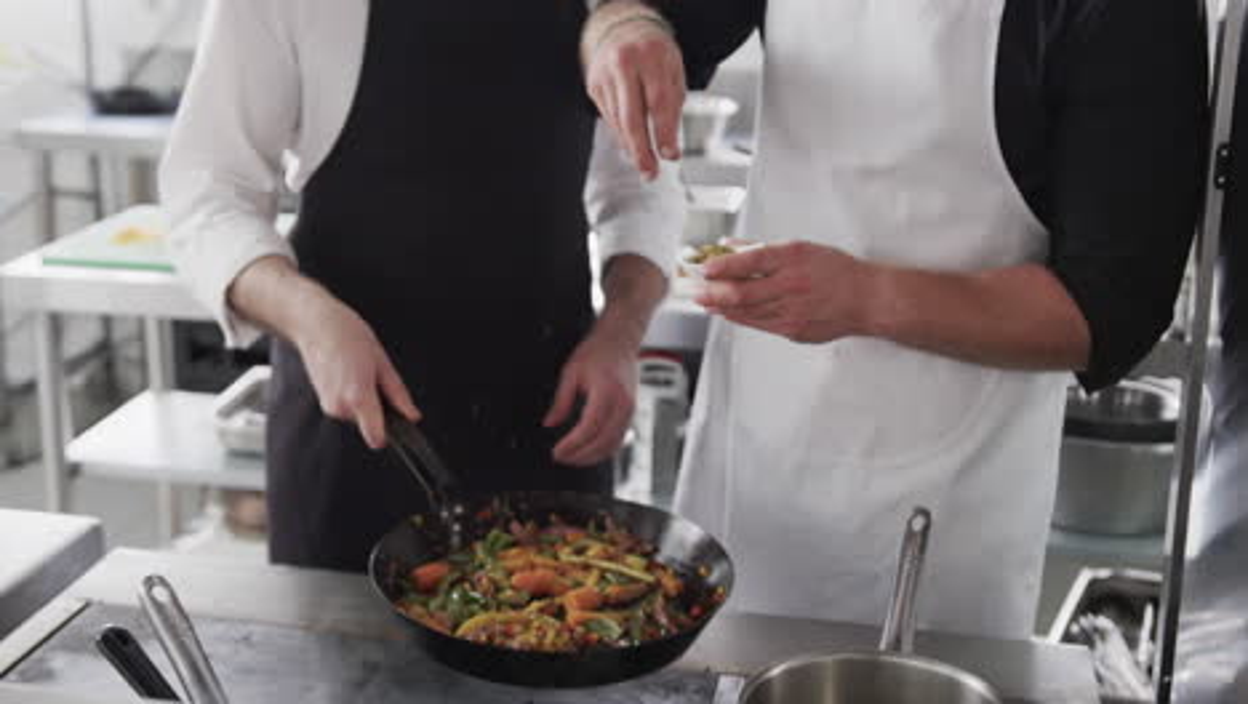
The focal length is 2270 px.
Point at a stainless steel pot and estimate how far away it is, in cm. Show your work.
Position in the image: (1118, 460)
Edges: (1100, 534), (1137, 382)
Size in pixels = sqrt((1137 - 1100)^2 + (534 - 382)^2) = 156 px
Actual size: about 19.1 cm
Depth = focal length * actual size / size in pixels = 2270 * 19.1 / 156 = 277.9 cm
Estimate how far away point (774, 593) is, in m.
2.096
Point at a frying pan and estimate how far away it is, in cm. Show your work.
Position in the image: (537, 508)
Edges: (390, 532), (710, 617)
Size in pixels = sqrt((710 - 390)^2 + (617 - 532)^2) = 331 px
Actual size: about 28.1 cm
Depth = focal length * actual size / size in pixels = 2270 * 28.1 / 331 = 192.7 cm
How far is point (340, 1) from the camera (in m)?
2.099
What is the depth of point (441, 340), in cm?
218.9
